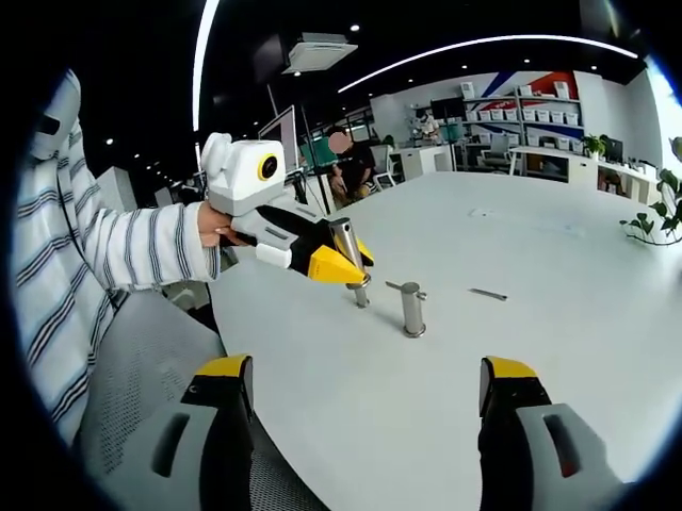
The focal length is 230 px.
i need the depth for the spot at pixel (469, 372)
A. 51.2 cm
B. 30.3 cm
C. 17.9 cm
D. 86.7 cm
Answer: C.
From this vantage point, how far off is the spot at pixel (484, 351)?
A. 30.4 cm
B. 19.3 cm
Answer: B.
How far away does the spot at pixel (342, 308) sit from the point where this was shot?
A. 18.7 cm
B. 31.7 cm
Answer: B.
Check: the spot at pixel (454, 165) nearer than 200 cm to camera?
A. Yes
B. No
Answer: B.
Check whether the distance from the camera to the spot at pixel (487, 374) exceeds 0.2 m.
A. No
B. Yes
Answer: A.
